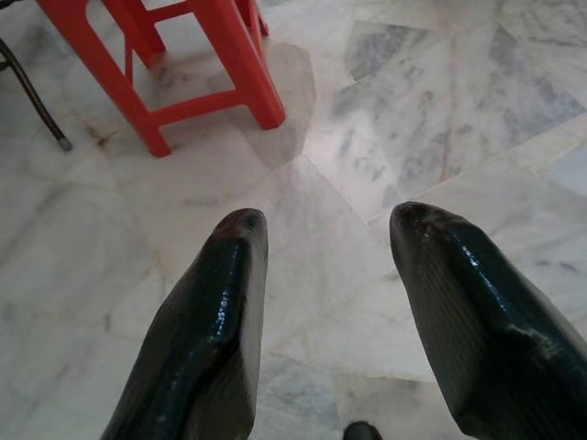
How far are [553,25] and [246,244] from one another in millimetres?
1096

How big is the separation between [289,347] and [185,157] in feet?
1.683

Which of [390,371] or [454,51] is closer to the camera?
[390,371]

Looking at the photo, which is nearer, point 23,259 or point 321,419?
point 321,419

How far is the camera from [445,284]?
0.068m

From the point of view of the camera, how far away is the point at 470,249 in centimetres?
6.7

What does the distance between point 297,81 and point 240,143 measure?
21.4 centimetres

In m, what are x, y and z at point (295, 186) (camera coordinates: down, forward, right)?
(-0.062, 0.832, 0.010)

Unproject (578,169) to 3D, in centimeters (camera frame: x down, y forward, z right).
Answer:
(-9.1, 74.2, 57.8)

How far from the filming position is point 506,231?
72.0 centimetres

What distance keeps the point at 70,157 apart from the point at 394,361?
0.931m

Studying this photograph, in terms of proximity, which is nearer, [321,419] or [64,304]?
[321,419]

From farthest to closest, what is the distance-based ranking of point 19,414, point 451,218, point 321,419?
point 19,414, point 321,419, point 451,218

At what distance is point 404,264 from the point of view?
0.298ft

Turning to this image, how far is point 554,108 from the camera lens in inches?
31.33

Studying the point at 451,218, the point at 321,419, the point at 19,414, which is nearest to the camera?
the point at 451,218

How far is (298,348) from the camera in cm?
70.6

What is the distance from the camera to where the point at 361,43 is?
92.9 cm

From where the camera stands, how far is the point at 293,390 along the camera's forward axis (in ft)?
2.241

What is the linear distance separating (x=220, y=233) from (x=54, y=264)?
3.239 ft

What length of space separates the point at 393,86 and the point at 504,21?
0.314 metres

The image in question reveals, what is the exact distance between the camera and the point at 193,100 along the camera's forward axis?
2.613 ft

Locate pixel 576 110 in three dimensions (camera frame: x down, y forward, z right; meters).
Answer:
(-0.221, 0.787, 0.609)
